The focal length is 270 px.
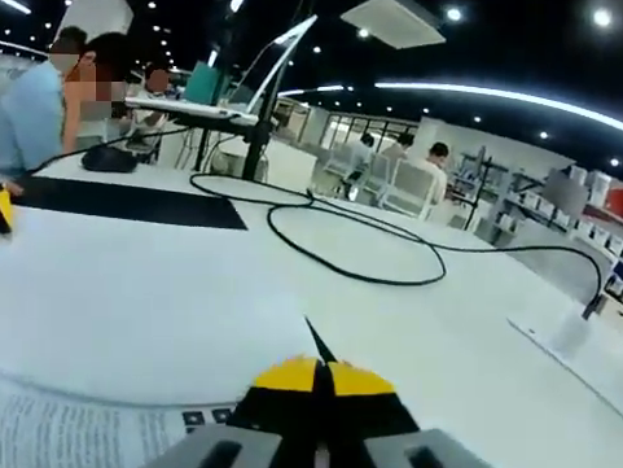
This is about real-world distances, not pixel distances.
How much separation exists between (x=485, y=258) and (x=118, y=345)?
26.68 inches

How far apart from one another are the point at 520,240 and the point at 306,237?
1041mm

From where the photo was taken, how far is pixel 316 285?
22.0cm

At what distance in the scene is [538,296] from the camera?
398 millimetres

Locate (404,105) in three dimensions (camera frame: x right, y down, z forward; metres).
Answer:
(2.023, -2.833, 5.264)

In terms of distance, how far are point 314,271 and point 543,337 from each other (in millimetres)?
303

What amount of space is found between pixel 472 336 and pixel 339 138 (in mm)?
5494

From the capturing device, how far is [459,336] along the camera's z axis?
201mm

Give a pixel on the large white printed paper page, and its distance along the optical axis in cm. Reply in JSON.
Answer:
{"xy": [99, 311], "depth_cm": 10.7}

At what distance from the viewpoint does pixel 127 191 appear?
0.910 ft

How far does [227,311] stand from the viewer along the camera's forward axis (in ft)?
0.501

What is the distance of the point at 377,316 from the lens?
0.661ft

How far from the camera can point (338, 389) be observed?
3.19 inches

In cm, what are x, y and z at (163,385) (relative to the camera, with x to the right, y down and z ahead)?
(-6.2, 6.3, 8.8)

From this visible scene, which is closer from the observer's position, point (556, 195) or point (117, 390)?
point (117, 390)

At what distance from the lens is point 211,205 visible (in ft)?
1.059

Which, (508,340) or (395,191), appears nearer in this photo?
(508,340)

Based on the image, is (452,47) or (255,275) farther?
(452,47)
